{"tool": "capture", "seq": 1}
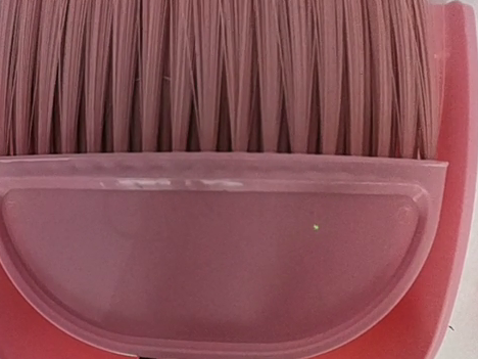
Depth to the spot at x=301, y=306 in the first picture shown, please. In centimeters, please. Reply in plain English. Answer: I'd say 7.4 centimetres.
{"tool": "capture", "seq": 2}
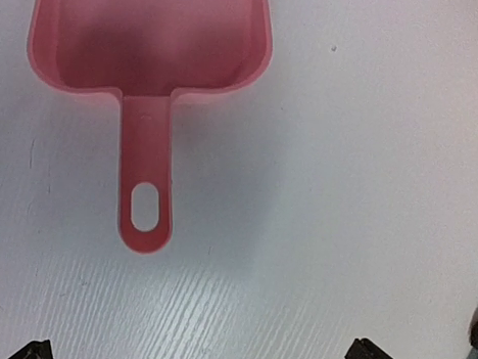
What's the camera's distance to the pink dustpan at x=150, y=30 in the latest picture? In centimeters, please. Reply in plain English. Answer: Approximately 19.7 centimetres.
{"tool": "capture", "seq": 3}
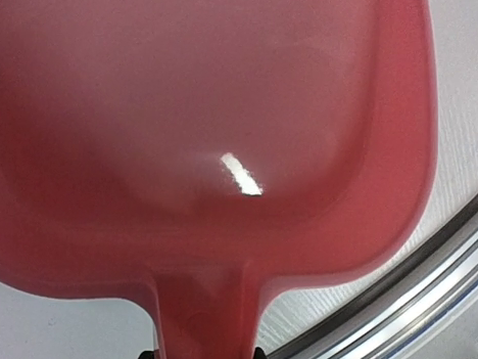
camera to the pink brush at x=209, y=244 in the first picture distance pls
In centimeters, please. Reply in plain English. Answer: Estimated at 7.1 centimetres.
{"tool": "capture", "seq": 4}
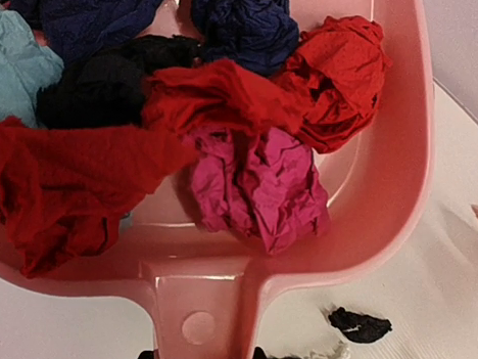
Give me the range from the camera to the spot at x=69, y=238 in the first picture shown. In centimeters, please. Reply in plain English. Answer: Roughly 7.1 centimetres.
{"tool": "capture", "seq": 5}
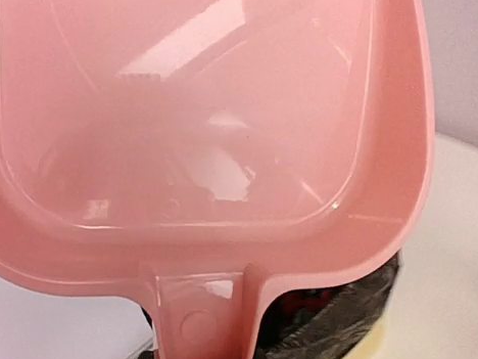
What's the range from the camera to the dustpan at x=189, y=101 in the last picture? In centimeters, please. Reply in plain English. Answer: Maybe 9.2 centimetres.
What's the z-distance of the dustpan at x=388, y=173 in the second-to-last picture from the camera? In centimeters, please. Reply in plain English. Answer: It's 9.8 centimetres away.
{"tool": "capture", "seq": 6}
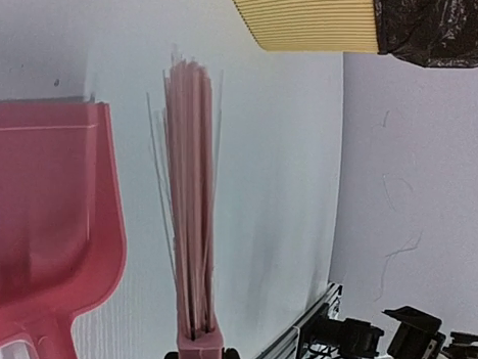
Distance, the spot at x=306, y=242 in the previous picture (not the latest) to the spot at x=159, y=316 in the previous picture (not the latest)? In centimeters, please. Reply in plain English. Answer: Best guess: 4.5 centimetres.
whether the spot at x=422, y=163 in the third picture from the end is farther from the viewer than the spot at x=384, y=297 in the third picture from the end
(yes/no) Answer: no
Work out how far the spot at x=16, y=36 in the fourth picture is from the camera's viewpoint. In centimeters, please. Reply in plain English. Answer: Around 7.4 centimetres.
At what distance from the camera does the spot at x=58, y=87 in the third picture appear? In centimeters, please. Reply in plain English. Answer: Approximately 9.5 centimetres.
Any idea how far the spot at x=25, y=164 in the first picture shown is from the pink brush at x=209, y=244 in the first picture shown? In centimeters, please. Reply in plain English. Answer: Around 4.6 centimetres, point to point.
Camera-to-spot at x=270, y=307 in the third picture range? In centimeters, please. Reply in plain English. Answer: It's about 17.2 centimetres away.
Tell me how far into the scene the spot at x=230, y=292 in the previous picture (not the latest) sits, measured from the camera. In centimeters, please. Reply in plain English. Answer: Maybe 7.3 centimetres.
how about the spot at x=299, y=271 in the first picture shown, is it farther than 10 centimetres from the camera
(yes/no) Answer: no
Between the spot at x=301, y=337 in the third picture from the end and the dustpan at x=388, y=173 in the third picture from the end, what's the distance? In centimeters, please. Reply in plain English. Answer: Around 34.7 centimetres, point to point.
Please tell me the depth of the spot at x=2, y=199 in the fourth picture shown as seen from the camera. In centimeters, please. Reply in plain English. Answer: 6.2 centimetres from the camera.
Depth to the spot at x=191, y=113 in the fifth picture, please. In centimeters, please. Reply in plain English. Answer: Around 9.3 centimetres.
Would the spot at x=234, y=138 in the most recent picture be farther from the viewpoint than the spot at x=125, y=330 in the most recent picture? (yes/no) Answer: yes
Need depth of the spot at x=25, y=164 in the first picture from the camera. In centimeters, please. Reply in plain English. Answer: Approximately 6.9 centimetres.
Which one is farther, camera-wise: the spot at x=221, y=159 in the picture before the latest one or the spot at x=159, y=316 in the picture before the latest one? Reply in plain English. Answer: the spot at x=221, y=159 in the picture before the latest one
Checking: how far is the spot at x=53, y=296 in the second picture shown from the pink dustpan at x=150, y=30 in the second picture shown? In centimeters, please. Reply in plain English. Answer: That's roughly 17.6 centimetres.
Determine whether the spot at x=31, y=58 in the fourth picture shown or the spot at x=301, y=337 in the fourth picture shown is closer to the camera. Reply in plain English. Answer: Should be the spot at x=31, y=58 in the fourth picture shown.
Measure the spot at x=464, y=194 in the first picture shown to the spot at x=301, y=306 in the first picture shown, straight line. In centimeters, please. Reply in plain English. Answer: Approximately 5.3 centimetres.
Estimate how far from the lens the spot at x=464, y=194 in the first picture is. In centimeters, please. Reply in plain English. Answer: 8.1 centimetres.
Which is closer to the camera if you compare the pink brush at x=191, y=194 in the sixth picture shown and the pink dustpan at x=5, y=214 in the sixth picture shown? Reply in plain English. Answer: The pink brush, by the look of it.
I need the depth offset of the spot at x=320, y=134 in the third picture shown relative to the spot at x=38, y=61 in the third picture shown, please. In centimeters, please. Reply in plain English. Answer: Approximately 2.6 centimetres.
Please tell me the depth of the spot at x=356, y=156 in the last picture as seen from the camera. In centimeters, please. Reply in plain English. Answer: It's roughly 86.8 centimetres from the lens.
